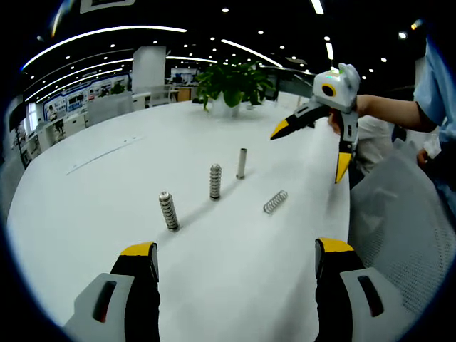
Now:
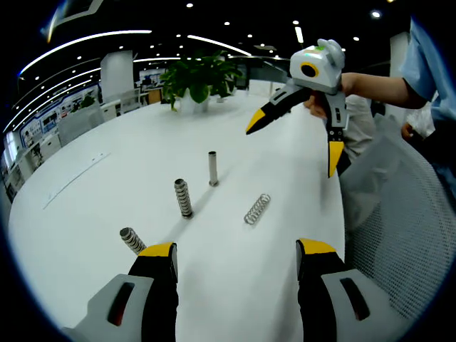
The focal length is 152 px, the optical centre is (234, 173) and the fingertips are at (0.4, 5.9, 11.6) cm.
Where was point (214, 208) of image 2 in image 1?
[238, 197]
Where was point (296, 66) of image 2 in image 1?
[317, 86]
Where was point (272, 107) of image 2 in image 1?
[295, 119]
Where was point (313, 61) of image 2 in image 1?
[332, 83]
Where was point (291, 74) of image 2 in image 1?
[314, 92]
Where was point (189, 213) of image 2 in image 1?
[217, 196]
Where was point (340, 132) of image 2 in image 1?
[350, 146]
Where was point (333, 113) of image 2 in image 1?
[346, 129]
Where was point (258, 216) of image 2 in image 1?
[275, 207]
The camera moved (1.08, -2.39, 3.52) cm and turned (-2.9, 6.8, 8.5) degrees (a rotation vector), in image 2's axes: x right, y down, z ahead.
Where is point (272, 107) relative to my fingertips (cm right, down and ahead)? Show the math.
In image 1: (295, 119)
Lens distortion: small
Corrected for the turn = (295, 119) rotated by (2.9, -6.8, -8.5) degrees = (267, 105)
Shift in x = 267 − 272 = -5 px, too small to triangulate
Depth ≈ 23.3 cm
Right of the camera ≈ 6.4 cm
Down from the camera ≈ -11.1 cm
Offset = (right, down, depth) − fingertips = (6.4, -11.1, 23.3) − (0.4, 5.9, 11.6) = (6.0, -17.0, 11.7) cm
Between the fingers? no
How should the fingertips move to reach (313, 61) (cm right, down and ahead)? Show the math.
In image 1: (332, 83)
Lens distortion: too large to triangulate
Depth ≈ 13.7 cm
Right of the camera ≈ 10.4 cm
Down from the camera ≈ -14.6 cm
Offset = (right, down, depth) − fingertips = (10.4, -14.6, 13.7) − (0.4, 5.9, 11.6) = (10.0, -20.5, 2.1) cm
Between the fingers? no
